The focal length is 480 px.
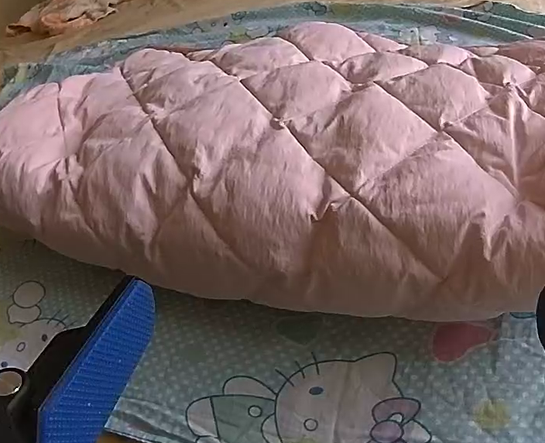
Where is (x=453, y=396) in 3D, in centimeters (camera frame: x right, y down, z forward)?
(9.7, 10.1, 24.1)

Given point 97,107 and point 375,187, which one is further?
point 97,107

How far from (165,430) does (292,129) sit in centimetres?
20.2

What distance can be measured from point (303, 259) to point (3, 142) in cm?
26.7

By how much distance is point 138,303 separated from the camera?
118mm

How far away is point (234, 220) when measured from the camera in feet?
0.856

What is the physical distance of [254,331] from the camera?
304 mm

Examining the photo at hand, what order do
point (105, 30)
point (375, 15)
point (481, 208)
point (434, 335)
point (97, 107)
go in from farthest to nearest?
point (105, 30) > point (375, 15) > point (97, 107) > point (434, 335) > point (481, 208)

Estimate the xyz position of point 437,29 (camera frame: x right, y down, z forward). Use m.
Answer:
(0.239, -0.281, 0.629)

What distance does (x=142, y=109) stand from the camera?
13.61 inches

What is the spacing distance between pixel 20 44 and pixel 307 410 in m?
1.230

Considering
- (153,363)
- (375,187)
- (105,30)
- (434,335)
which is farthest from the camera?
(105,30)

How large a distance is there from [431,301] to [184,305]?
172mm

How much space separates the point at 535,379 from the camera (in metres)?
0.233

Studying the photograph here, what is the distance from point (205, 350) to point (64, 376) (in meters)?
0.225

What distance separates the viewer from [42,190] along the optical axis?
0.314 metres

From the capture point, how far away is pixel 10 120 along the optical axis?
35.7 cm

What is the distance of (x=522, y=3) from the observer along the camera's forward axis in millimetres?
683

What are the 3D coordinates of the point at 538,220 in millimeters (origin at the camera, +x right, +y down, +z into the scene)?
(130, 3, 209)

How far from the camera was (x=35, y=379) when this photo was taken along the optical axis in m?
0.084

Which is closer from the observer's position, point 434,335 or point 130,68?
point 434,335

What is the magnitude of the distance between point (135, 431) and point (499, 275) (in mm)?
230

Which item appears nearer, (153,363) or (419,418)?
(419,418)
